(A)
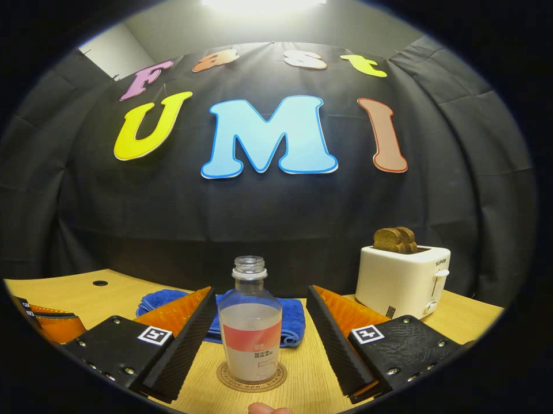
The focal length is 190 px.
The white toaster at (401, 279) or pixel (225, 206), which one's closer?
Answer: The white toaster at (401, 279)
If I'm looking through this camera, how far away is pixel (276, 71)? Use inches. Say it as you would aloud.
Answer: Twenty inches
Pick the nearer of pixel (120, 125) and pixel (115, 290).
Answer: Pixel (115, 290)
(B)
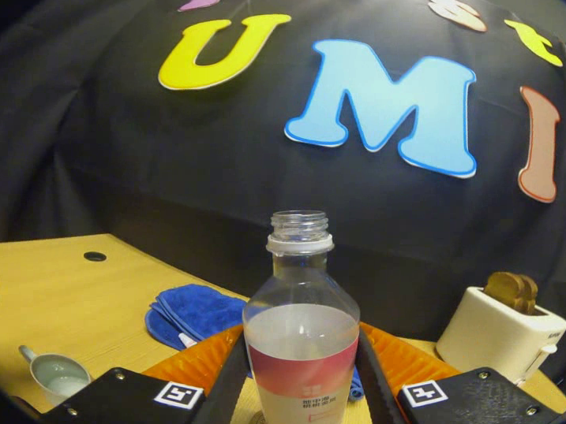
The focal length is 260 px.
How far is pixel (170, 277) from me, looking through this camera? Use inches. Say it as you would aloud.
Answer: Twenty inches
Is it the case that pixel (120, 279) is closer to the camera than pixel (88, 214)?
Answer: Yes
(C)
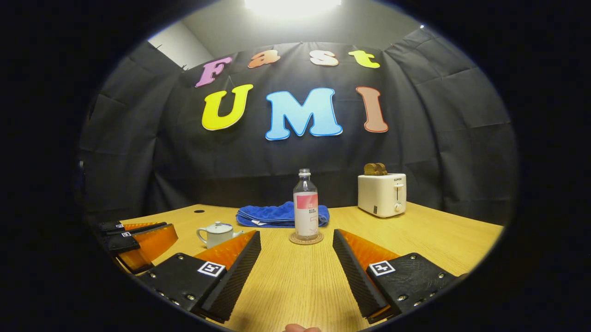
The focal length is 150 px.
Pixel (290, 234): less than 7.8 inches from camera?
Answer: No
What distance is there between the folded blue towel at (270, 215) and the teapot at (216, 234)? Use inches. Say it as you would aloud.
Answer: Eleven inches
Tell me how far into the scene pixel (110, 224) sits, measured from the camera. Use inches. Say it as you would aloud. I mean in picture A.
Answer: Eighteen inches
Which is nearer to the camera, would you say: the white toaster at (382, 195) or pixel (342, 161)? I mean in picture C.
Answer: The white toaster at (382, 195)
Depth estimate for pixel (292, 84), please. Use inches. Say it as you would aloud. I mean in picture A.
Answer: Nineteen inches
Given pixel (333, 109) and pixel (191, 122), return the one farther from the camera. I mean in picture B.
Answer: Pixel (191, 122)
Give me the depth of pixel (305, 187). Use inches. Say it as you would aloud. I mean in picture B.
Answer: Seventeen inches
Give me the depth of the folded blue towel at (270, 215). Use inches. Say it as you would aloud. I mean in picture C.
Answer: Nineteen inches
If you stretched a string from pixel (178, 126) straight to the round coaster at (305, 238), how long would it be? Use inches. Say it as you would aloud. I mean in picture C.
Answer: Thirty-nine inches
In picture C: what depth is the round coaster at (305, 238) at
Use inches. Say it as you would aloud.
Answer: Thirteen inches
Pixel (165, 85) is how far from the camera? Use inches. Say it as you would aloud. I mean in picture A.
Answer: Twenty inches
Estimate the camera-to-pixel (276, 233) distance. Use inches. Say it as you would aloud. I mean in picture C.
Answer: Fifteen inches
